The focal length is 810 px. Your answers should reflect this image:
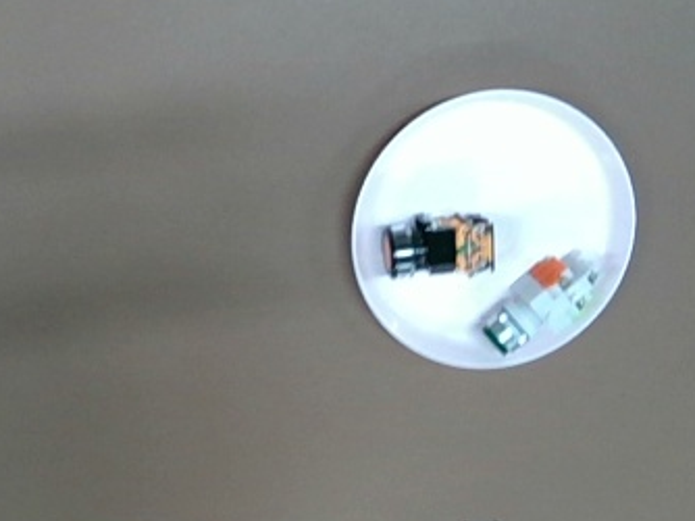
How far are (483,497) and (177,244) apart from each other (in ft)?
0.963

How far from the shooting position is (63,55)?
483 millimetres

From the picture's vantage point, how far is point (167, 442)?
0.565 meters

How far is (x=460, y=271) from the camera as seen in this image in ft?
1.809

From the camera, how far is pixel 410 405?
0.580m

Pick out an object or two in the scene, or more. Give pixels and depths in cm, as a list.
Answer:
- switch [535, 305]: 53.1 cm
- white plate [494, 169]: 53.5 cm

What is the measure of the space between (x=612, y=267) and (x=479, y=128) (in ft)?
0.430

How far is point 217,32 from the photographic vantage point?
1.613 feet

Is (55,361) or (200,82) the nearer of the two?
(200,82)

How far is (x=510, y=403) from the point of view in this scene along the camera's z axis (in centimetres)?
58.9

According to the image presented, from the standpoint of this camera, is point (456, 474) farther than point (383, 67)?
Yes

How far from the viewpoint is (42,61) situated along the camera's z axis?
0.482m

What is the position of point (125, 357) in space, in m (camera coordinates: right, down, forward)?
(-0.152, 0.066, 0.543)

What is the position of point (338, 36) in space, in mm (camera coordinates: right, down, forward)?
(-6, -140, 502)

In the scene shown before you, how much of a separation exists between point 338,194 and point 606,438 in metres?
0.271

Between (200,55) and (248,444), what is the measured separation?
272mm

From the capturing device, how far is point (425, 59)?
513mm

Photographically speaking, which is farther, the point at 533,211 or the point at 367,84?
the point at 533,211
